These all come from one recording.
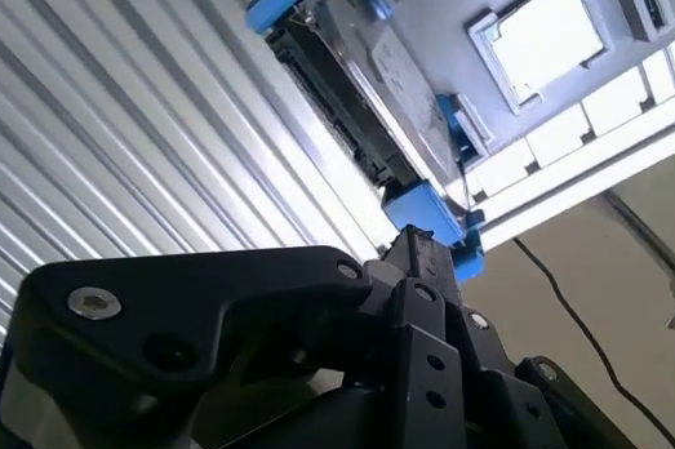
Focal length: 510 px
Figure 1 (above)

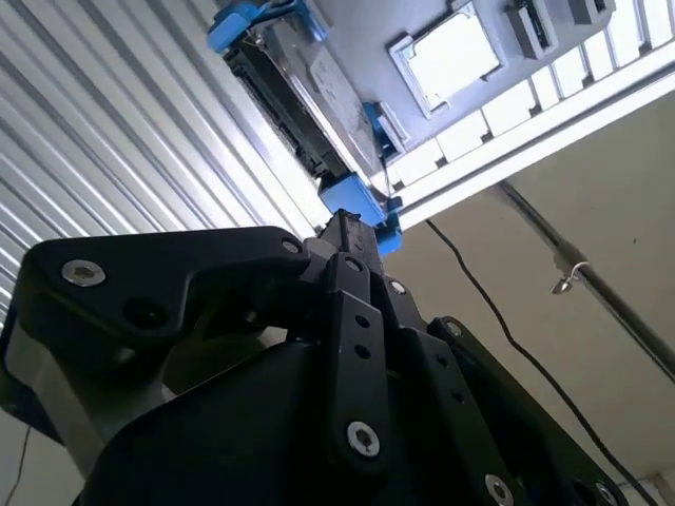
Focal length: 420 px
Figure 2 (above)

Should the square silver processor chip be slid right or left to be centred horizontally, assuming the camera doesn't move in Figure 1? left
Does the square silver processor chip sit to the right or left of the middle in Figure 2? right
